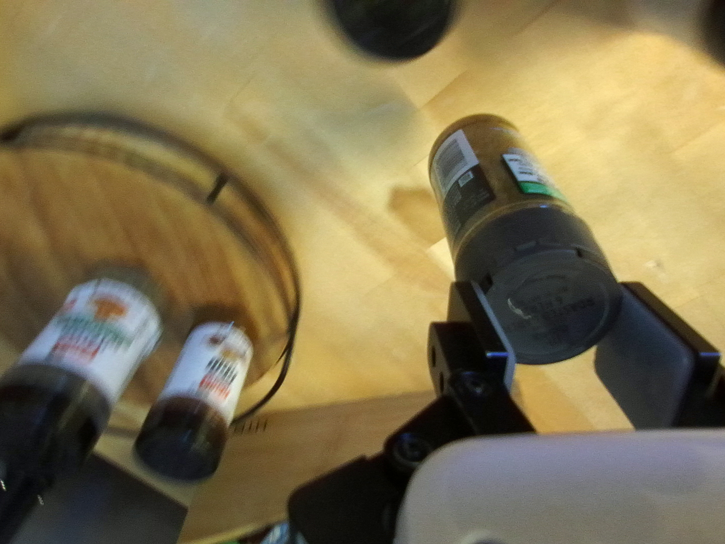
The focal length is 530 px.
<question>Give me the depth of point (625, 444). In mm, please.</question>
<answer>81</answer>
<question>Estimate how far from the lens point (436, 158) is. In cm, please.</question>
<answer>23.3</answer>
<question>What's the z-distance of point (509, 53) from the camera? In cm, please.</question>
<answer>27.5</answer>
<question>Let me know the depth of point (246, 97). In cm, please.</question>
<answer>29.3</answer>
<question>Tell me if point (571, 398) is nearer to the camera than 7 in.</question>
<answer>No</answer>
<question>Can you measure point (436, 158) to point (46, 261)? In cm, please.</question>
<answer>26.0</answer>
